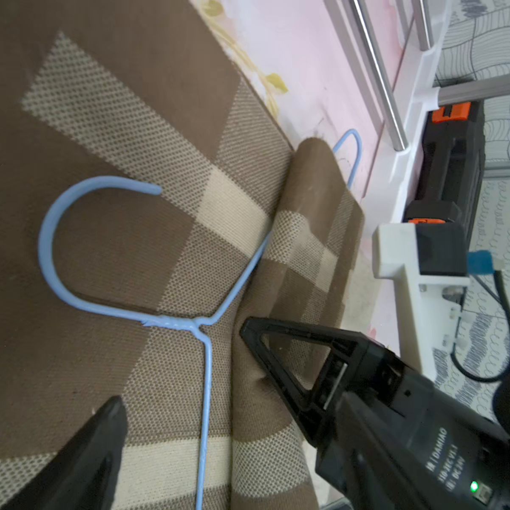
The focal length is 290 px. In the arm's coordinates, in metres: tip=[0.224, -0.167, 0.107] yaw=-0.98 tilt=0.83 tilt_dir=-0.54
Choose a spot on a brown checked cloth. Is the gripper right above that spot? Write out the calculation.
Brown checked cloth: pixel (26, 98)
Spot straight below the gripper: (138, 343)
Offset right in the picture ≈ -0.037 m
Offset up in the picture ≈ 0.099 m
Picture right, in the arm's axes = (cos(yaw), sin(yaw)) = (cos(-0.98), sin(-0.98)) = (0.557, -0.830)
Picture up, in the arm's axes = (-sin(yaw), cos(yaw)) = (0.830, 0.557)
Move = offset right * picture right + offset up * picture up = -0.037 * (0.557, -0.830) + 0.099 * (0.830, 0.557) = (0.062, 0.086) m
Goal = tip + move = (0.224, -0.167) + (0.062, 0.086) = (0.286, -0.081) m
Length of the move = sqrt(0.062^2 + 0.086^2) = 0.106 m
Lined up (within 0.02 m)? 0.106 >= 0.02, so no
